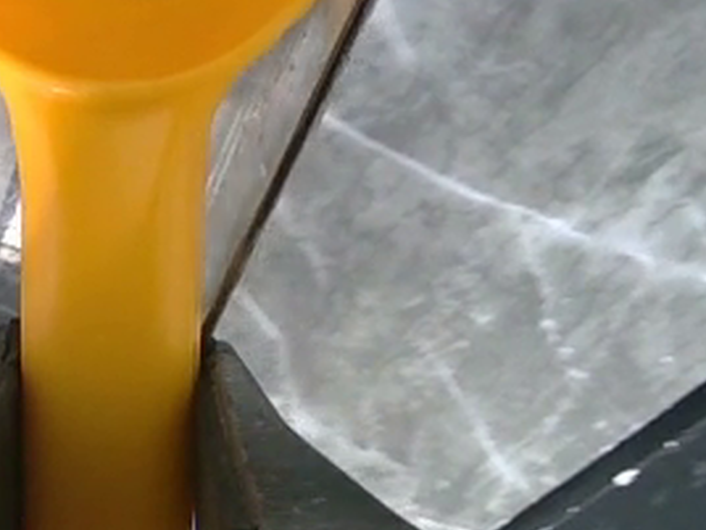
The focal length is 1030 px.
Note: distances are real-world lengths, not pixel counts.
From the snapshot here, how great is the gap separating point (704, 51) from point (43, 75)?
0.412 feet

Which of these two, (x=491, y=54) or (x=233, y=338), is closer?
(x=491, y=54)

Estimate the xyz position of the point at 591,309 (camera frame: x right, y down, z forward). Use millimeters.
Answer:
(49, 9, 228)

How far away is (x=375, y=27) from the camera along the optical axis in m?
0.183

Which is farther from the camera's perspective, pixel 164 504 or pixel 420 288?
pixel 420 288

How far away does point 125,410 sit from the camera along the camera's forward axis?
12.6cm

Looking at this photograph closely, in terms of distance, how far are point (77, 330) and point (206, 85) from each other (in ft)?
0.110

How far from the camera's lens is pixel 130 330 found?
0.124m

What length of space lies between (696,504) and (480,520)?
50 mm

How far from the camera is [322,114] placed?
19.2 centimetres

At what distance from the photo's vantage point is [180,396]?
5.10 inches

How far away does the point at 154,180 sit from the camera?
120 mm

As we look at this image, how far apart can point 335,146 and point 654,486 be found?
123mm

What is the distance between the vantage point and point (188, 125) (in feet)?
0.391

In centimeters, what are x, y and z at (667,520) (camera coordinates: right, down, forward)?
(7.5, 6.2, 26.8)

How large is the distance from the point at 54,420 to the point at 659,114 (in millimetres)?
128

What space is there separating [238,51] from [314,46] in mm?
68

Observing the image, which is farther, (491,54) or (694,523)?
(694,523)

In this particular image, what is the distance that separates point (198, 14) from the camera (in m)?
0.121

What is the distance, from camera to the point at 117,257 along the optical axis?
12.1 cm

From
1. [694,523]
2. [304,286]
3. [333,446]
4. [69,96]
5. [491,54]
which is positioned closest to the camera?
[69,96]

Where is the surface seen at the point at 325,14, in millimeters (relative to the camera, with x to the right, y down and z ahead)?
(-5, -43, 180)

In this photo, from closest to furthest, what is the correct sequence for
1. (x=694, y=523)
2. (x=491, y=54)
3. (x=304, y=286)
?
(x=491, y=54) < (x=304, y=286) < (x=694, y=523)
